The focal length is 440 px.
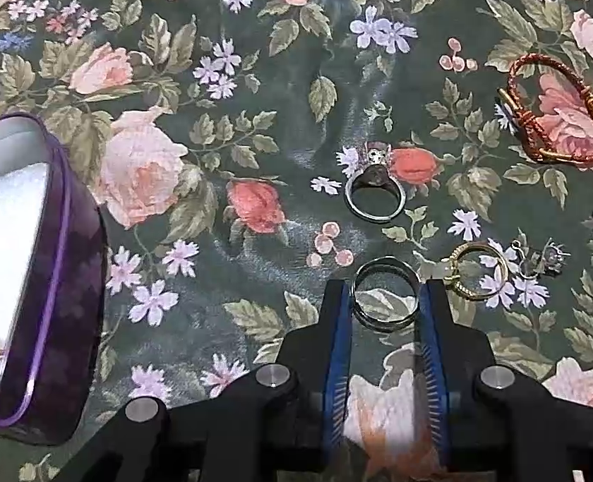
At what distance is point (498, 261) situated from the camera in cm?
13.5

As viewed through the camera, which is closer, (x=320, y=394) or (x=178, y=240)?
(x=320, y=394)

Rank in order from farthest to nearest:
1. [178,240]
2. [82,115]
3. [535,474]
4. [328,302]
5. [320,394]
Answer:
[82,115] > [178,240] > [328,302] > [320,394] > [535,474]

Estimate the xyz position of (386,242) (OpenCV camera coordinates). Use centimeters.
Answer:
(2.9, 0.1, 13.9)

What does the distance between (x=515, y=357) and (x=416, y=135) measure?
0.10 m

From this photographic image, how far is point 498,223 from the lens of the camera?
0.14m

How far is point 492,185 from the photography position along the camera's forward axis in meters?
0.15

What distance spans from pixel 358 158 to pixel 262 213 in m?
0.04

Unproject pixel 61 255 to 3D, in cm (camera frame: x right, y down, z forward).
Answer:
(-6.5, 0.6, 10.6)

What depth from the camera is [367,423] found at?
111 mm

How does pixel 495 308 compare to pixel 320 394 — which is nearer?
pixel 320 394

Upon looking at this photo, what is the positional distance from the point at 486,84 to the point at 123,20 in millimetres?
183

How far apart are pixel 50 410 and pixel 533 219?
6.66 inches

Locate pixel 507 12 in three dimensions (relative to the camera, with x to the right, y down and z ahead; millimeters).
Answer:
(104, -116, 179)

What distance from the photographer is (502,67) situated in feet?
0.56

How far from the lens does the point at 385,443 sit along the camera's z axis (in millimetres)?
107

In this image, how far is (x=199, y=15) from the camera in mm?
182

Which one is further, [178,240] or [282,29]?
[282,29]

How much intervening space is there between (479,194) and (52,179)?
0.14 meters

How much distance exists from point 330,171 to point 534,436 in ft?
0.38

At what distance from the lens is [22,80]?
179 mm

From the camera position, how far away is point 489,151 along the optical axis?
6.47 inches

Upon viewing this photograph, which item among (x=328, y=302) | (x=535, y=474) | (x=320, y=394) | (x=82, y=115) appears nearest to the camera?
(x=535, y=474)
